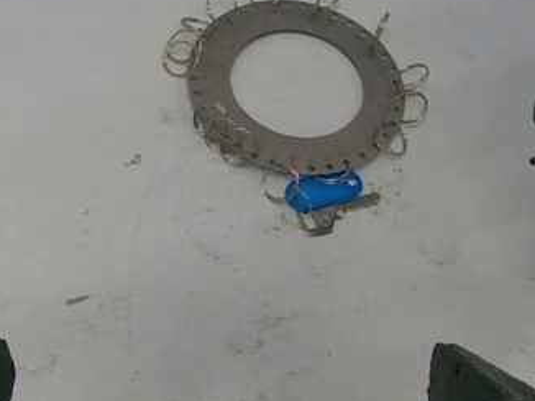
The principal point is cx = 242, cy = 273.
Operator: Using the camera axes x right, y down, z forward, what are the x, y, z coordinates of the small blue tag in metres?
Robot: (0.047, -0.049, 0.421)
